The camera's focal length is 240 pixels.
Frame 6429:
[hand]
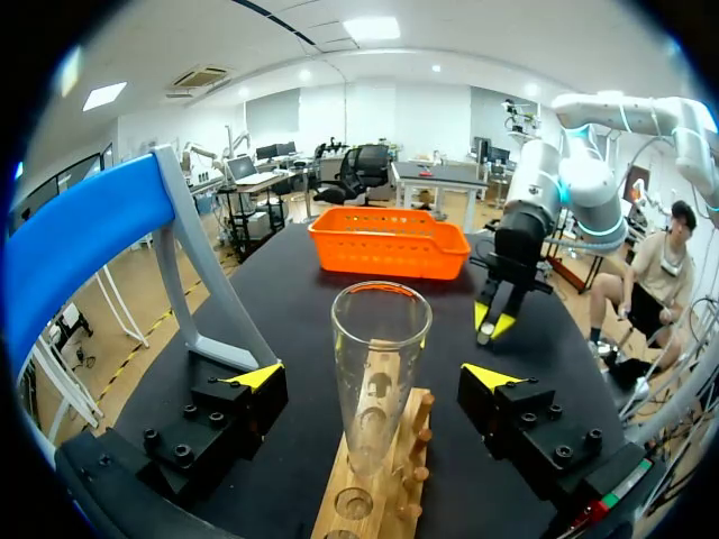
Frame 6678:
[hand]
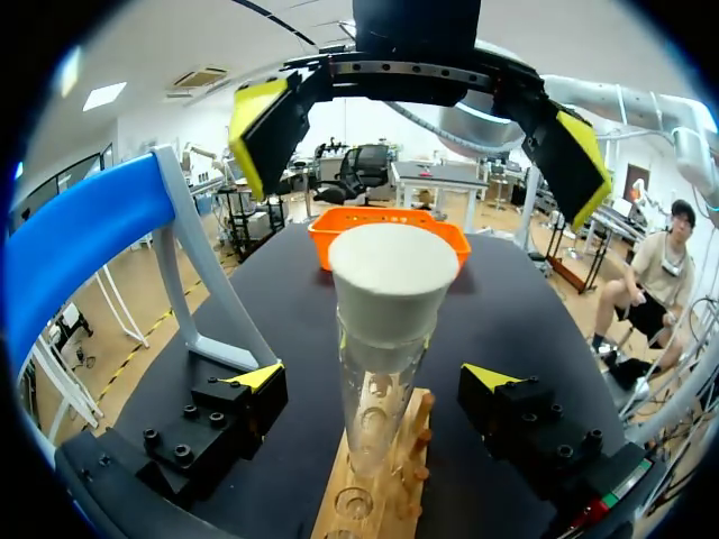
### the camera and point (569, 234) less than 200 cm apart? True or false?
False

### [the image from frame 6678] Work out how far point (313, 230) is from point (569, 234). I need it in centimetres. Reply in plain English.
Roughly 425 cm in a straight line.

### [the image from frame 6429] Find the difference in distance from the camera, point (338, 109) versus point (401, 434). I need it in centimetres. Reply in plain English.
It's 403 cm farther away.

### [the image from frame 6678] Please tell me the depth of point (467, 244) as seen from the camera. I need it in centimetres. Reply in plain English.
42 cm or so.

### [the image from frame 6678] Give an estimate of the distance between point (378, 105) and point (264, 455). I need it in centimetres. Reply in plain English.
Close to 543 cm.

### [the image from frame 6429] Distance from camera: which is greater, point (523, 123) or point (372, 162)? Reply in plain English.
Farther: point (372, 162)

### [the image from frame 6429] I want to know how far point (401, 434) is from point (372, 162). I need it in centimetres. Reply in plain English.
roughly 323 cm

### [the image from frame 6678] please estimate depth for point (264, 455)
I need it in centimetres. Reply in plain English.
That's 17 cm.

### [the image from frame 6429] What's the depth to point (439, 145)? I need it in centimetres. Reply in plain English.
I'd estimate 433 cm.

